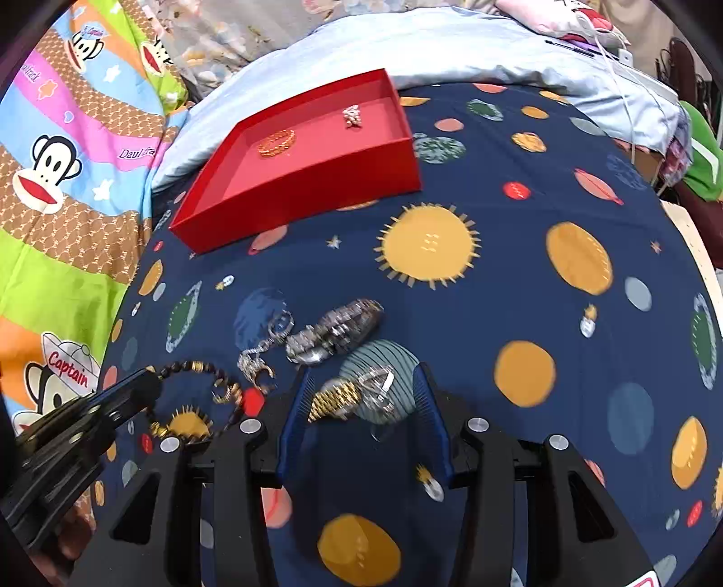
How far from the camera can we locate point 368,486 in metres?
0.12

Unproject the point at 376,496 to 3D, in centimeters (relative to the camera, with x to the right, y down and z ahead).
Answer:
(0.7, 10.0, 12.1)

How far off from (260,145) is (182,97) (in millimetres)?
784

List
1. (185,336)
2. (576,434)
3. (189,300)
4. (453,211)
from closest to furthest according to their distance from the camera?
1. (576,434)
2. (453,211)
3. (185,336)
4. (189,300)

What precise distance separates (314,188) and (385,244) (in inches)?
2.84

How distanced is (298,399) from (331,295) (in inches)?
4.01

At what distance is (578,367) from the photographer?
4.62 inches

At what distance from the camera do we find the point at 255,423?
0.08m

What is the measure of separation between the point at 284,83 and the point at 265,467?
0.63 m

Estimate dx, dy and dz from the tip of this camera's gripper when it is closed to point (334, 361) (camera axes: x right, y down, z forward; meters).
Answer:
(-0.018, -0.003, 0.036)

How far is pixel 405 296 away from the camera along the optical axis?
170 millimetres

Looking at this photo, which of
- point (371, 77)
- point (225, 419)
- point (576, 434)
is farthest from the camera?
point (371, 77)

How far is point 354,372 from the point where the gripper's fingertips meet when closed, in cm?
3.0

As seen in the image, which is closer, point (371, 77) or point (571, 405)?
point (571, 405)

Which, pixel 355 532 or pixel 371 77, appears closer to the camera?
pixel 355 532

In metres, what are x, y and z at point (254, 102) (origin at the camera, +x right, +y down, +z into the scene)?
(-0.212, -0.394, 0.412)

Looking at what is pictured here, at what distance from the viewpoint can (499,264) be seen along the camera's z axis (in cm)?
16.0

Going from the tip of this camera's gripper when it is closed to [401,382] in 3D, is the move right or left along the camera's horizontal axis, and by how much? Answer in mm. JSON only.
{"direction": "right", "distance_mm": 20}

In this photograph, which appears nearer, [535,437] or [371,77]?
[535,437]

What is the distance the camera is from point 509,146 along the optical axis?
207 millimetres

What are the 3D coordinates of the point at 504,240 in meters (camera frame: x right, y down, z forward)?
(0.093, -0.042, 0.166)

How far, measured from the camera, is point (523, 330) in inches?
5.44

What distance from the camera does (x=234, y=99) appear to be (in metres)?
0.50

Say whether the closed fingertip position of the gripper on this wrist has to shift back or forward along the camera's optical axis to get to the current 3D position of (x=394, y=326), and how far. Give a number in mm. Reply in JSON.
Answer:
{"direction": "forward", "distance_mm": 34}

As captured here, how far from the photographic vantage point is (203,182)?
0.27 metres

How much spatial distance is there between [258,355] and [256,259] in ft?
0.29

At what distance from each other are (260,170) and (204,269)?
0.492ft
